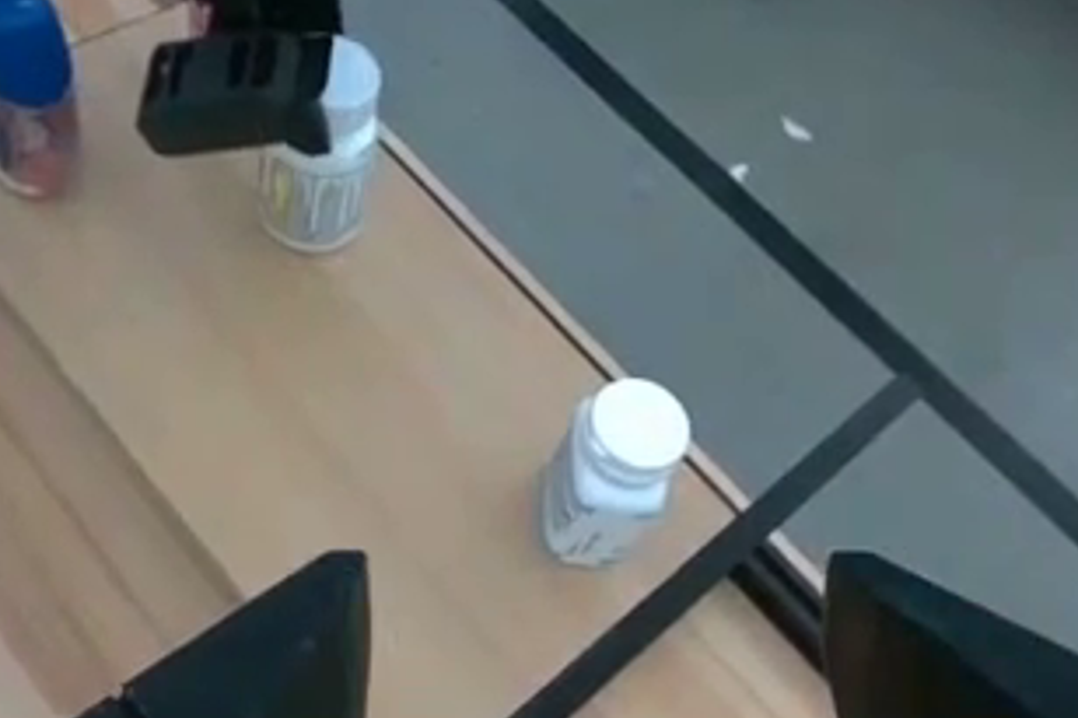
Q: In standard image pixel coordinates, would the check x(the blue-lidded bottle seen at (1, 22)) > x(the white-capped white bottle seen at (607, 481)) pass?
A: No.
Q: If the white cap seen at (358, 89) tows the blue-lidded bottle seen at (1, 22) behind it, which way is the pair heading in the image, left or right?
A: Right.
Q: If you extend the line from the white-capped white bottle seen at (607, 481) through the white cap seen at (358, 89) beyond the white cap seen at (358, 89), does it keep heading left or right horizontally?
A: Left.
